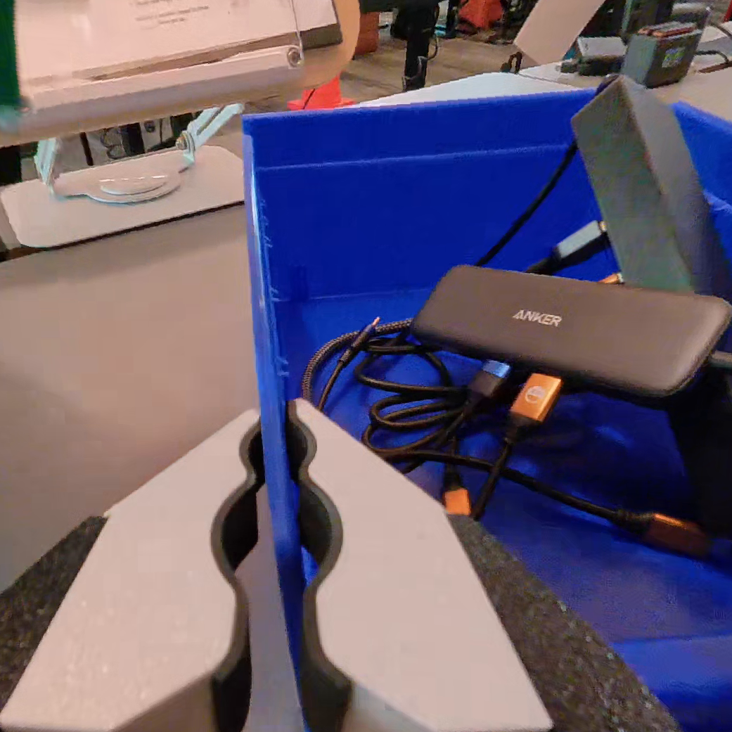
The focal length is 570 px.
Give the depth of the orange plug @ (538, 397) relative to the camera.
0.207 m.
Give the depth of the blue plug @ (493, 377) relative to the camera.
0.229 m.
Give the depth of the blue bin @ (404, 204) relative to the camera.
0.345 m.
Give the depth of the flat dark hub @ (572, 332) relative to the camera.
0.208 m.
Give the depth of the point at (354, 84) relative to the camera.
4.152 m.
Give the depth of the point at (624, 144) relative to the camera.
0.241 m.
